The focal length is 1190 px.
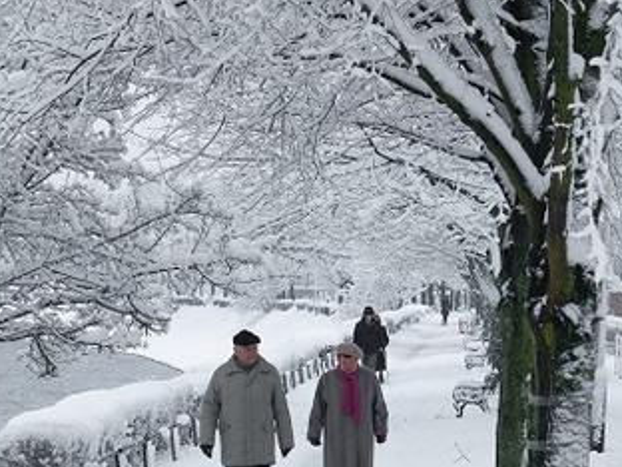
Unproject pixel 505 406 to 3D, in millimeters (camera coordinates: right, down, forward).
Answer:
(1507, 1342, 9375)

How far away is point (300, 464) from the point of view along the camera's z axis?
52.9ft

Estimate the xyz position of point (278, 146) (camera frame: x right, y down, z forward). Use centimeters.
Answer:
(-27, -70, 960)

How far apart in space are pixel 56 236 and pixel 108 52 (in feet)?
17.5

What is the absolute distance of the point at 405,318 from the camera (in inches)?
2836

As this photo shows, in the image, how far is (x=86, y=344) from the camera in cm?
1382

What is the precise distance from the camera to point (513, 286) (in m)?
9.68

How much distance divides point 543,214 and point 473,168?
322 inches

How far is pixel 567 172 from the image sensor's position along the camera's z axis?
6.26m

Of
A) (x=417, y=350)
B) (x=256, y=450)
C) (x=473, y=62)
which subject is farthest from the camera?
(x=417, y=350)

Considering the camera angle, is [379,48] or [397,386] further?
[397,386]

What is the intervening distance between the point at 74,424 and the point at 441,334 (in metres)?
60.3

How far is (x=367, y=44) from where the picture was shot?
22.1 feet

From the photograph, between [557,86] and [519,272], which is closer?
[557,86]

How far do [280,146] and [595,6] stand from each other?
3.33 meters

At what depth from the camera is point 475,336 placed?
186ft

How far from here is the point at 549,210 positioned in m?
6.35

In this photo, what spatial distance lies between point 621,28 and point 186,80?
99.7 inches

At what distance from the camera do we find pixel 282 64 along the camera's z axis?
7.35m

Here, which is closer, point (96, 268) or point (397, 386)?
point (96, 268)

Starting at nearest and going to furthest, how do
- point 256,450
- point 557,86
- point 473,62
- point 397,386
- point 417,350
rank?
point 557,86 < point 473,62 < point 256,450 < point 397,386 < point 417,350

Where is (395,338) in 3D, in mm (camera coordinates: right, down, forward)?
(4286, 5328, 60903)

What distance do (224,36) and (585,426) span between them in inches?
119
